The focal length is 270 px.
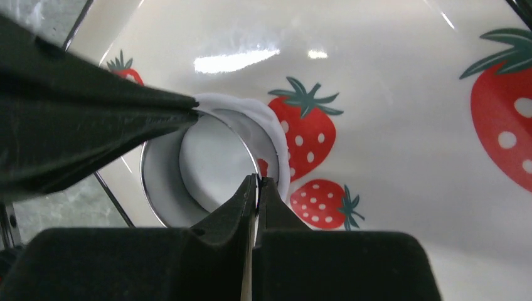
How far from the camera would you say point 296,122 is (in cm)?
16.0

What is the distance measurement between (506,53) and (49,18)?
1.036 feet

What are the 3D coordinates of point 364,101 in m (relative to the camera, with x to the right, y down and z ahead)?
(0.049, -0.025, 0.144)

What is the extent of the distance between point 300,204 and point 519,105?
0.12 metres

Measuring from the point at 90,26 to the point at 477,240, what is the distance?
0.29 m

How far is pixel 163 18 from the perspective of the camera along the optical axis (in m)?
0.18

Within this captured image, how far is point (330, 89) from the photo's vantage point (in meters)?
0.15

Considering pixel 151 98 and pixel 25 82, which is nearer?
pixel 25 82

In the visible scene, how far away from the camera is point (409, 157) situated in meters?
0.14

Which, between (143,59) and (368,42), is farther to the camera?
(143,59)

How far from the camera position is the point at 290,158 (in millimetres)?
165

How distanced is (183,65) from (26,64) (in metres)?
0.11

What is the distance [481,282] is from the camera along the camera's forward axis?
14.1 cm

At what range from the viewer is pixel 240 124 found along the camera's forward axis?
0.17m

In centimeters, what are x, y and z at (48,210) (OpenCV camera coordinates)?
(-24.1, 6.6, 29.1)

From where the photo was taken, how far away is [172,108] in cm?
13.4

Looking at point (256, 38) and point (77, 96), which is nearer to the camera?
point (77, 96)

